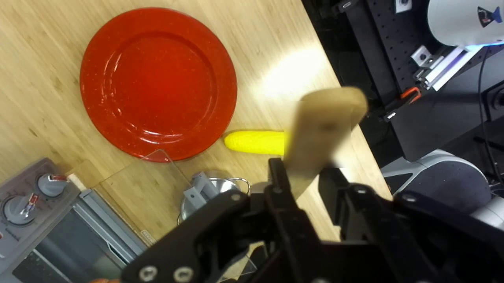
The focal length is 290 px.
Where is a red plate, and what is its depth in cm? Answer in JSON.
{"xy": [158, 77], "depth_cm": 50.5}
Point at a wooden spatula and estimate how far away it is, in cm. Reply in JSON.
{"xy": [331, 110], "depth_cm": 12.2}
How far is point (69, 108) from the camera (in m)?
0.503
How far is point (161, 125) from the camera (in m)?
0.530
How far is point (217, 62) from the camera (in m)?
0.498
